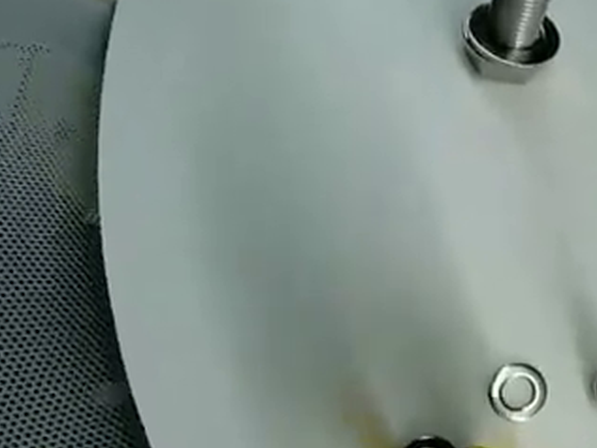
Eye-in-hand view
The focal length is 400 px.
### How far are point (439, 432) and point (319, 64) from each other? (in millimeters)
150 millimetres

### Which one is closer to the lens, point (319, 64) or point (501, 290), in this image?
point (501, 290)

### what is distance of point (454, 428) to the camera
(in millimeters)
109 millimetres

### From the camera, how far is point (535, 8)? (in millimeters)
102 millimetres

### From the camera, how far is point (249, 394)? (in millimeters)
134 millimetres

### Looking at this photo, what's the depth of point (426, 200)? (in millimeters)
132 millimetres

